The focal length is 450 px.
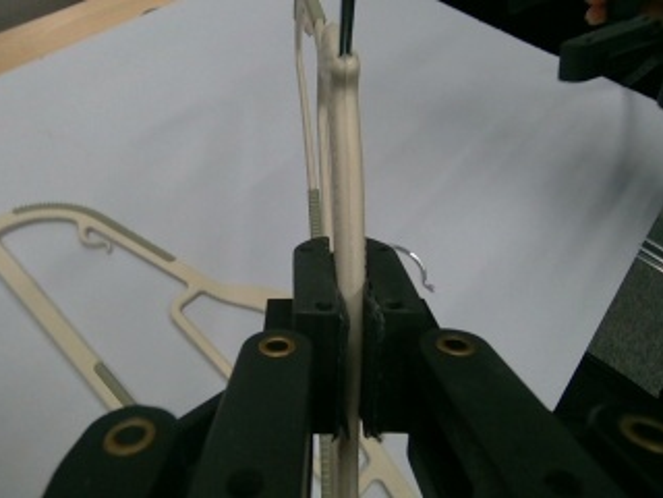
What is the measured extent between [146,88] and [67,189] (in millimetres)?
127

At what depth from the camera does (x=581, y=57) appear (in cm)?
24.3

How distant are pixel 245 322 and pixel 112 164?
0.17 meters

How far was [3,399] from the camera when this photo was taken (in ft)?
0.76

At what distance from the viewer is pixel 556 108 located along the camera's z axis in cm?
44.7

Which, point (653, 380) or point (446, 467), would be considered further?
point (653, 380)

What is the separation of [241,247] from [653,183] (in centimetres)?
35.4

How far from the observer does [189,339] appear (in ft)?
0.87

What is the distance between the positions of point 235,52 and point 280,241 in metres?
0.23

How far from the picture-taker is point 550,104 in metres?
0.45

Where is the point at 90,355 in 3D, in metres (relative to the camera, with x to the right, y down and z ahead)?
(-0.141, 0.062, 0.250)

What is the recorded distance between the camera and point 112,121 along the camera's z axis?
14.16 inches

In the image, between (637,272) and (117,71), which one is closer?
(117,71)

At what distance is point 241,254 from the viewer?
30.6 cm

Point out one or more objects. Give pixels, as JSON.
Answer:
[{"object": "cream plastic hanger", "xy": [347, 125]}]

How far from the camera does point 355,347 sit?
3.22 inches

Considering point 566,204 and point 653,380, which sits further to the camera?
point 653,380

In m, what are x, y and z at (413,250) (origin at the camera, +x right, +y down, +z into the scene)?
(0.058, 0.001, 0.330)
